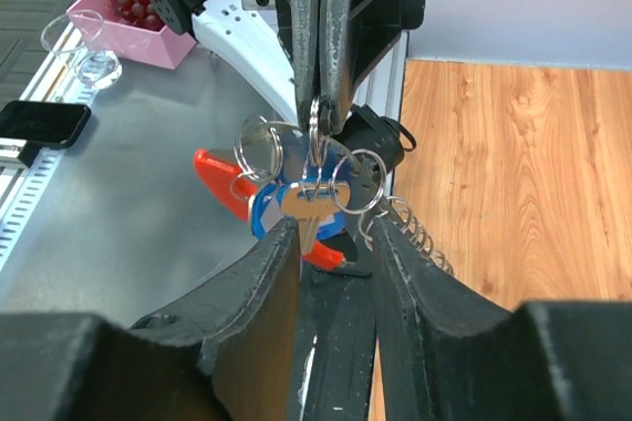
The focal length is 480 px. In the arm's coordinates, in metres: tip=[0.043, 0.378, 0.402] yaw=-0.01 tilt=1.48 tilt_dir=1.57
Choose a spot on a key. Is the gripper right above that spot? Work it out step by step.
Key: pixel (308, 204)
Spot straight below the gripper: (353, 413)
Error right in the picture: about -0.004 m
Error up in the picture: about 0.013 m
Picture right, in the arm's axes = (cos(yaw), sin(yaw)) = (cos(-0.01), sin(-0.01)) = (1.000, -0.010)
Picture up, in the arm's axes = (-sin(yaw), cos(yaw)) = (0.010, 1.000)
Move = error right * picture right + error up * picture up = -0.004 * (1.000, -0.010) + 0.013 * (0.010, 1.000) = (-0.004, 0.013) m
Target = tip + move = (0.043, 0.378) + (-0.004, 0.013) = (0.039, 0.391) m
Distance to move = sqrt((-0.004)^2 + 0.013^2) = 0.014 m
Lined up (within 0.02 m)? 0.014 < 0.02, so yes
